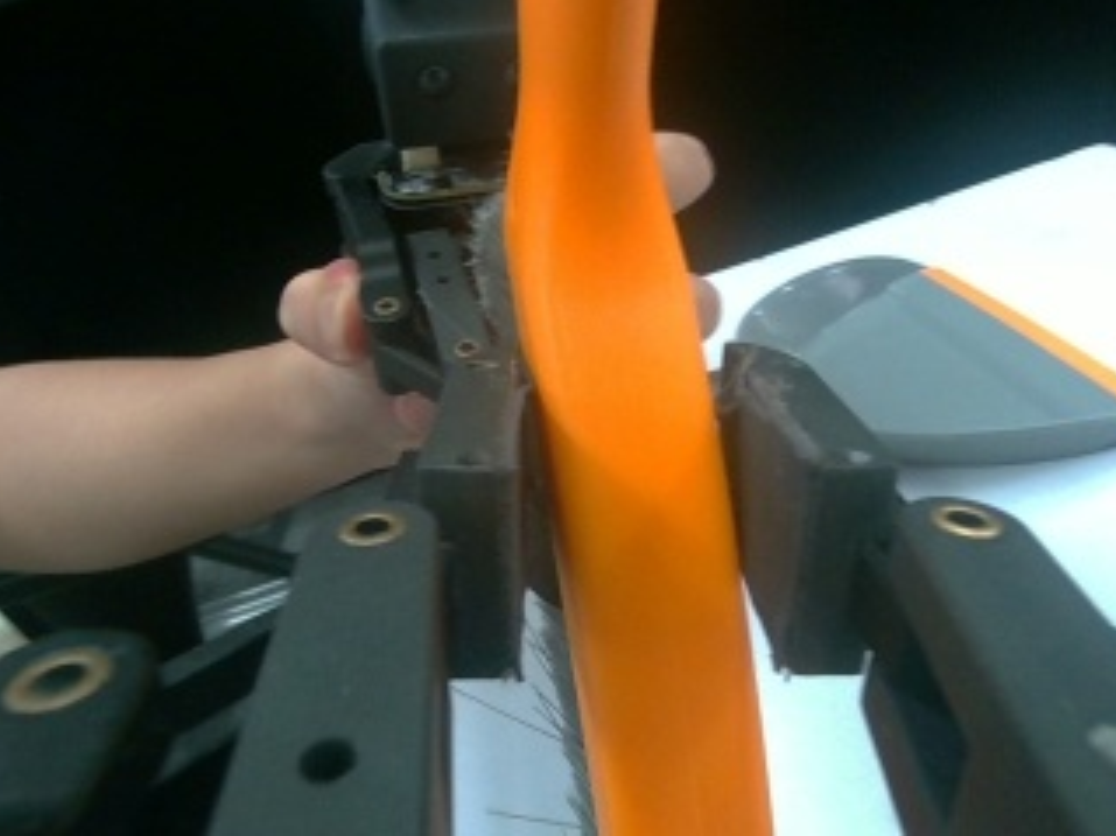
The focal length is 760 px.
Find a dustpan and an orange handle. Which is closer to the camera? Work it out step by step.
Dustpan: at (949, 362), depth ≈ 37.2 cm
Orange handle: at (634, 431), depth ≈ 8.8 cm
Comparison: 8.8 < 37.2
Closer to the camera: orange handle
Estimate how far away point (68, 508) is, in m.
0.322
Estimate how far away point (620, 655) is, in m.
0.089
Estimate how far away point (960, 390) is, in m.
0.353
